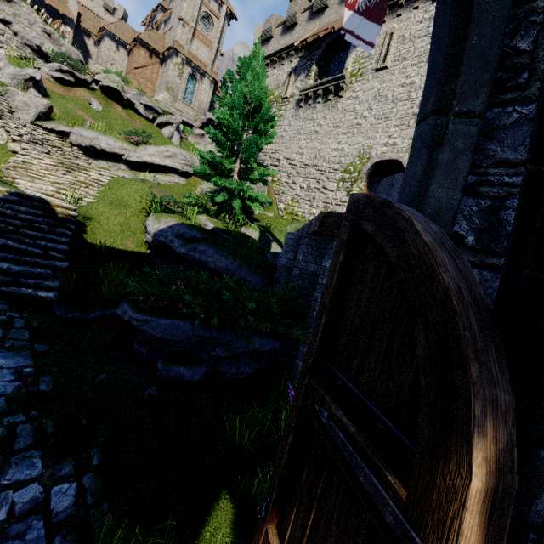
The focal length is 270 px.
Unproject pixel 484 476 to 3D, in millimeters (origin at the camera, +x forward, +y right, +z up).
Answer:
(854, 668, -641)

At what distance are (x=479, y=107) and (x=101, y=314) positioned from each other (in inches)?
299

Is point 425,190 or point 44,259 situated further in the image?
point 44,259

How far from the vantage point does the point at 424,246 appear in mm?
1243

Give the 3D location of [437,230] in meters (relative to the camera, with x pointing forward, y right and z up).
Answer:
(1.36, 0.83, 0.21)

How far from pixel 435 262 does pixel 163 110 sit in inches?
1530

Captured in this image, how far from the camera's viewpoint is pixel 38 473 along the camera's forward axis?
2768 mm

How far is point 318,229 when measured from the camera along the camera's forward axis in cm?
532

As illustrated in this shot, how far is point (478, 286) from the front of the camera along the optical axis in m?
1.15

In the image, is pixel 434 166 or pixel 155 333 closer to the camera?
pixel 434 166

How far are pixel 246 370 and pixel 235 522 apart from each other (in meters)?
2.82

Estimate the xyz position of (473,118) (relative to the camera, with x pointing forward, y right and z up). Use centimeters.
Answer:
(200, 148, 113)

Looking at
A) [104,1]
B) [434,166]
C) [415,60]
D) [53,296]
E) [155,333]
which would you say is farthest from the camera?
[104,1]

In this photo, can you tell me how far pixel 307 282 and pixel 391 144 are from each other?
13.9 metres

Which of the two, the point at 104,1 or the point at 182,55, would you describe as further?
the point at 104,1

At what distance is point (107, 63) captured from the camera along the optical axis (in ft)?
110

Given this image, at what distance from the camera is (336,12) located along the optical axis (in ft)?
65.1

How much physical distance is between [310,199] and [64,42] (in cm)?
2803

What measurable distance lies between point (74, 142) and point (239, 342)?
698 inches

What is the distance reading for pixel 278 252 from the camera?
43.0 ft

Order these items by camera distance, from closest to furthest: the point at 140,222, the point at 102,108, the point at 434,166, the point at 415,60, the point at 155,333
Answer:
the point at 434,166, the point at 155,333, the point at 140,222, the point at 415,60, the point at 102,108

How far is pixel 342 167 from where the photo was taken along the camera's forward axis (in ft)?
59.2

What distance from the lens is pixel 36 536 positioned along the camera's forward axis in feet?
7.82
